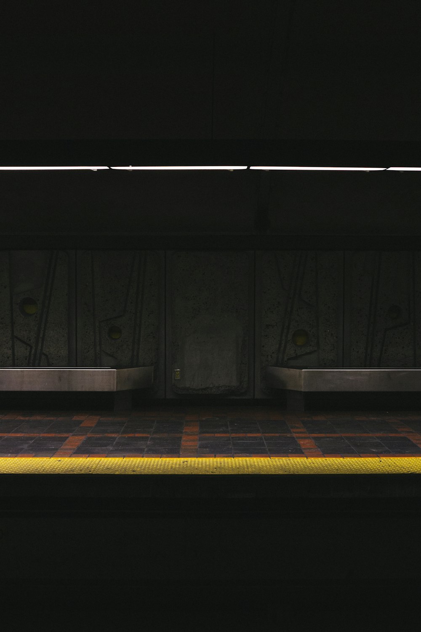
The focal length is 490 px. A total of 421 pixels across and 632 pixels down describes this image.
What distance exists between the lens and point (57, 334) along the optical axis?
22.3 feet

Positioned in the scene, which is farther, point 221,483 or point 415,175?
point 415,175

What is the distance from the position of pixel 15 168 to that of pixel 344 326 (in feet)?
15.5

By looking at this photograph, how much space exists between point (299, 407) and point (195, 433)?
1.92 meters

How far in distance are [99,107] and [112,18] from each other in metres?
0.83

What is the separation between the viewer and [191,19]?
14.1 feet

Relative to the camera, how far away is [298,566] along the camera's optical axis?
3627 millimetres

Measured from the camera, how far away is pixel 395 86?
192 inches

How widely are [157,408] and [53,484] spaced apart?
323cm

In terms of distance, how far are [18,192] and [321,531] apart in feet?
18.1

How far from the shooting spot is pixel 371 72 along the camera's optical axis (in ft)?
15.9

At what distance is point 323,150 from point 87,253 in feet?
13.6

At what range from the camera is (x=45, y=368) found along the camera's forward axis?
670 centimetres

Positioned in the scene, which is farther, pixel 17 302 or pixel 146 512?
pixel 17 302

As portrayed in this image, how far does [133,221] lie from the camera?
6.72m

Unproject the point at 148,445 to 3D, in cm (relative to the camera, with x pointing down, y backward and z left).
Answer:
(121, -455, 58)

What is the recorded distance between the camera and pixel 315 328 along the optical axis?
6.82 metres

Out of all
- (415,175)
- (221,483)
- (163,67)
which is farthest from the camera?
(415,175)

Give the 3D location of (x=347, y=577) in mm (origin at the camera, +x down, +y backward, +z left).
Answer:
(1943, -3627, -1016)

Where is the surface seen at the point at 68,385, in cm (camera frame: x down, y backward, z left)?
(85, -600, 174)

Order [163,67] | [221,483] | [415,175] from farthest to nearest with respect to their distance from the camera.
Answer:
[415,175], [163,67], [221,483]

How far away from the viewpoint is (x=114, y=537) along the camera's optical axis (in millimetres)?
3623

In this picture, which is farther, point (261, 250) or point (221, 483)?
point (261, 250)
